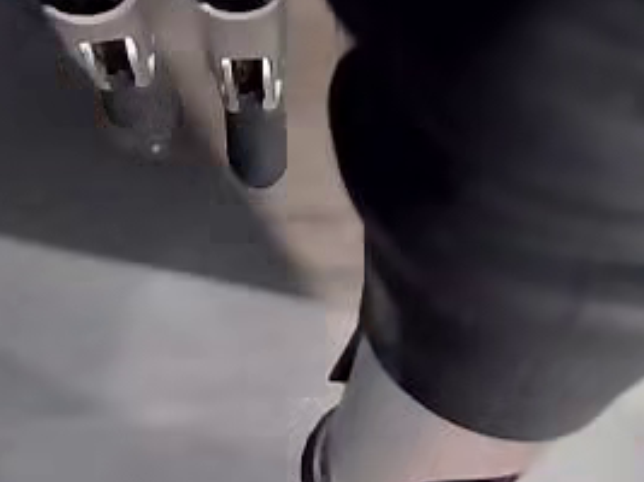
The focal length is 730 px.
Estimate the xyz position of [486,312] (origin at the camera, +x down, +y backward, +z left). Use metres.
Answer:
(0.008, -0.078, -0.018)

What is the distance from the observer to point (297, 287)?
1.263 ft

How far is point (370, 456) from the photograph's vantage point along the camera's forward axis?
116 mm

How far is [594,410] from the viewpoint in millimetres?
91

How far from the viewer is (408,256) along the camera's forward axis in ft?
0.259

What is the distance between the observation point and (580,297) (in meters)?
0.074

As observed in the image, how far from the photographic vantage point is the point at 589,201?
6.6 centimetres

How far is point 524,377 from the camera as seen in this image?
84 millimetres

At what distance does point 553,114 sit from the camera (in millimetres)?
61

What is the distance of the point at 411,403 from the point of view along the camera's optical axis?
0.098 meters

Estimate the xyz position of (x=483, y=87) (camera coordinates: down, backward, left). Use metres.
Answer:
(-0.013, -0.063, -0.014)

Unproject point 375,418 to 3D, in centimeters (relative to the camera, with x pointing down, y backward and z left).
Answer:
(2.7, -10.8, -0.8)
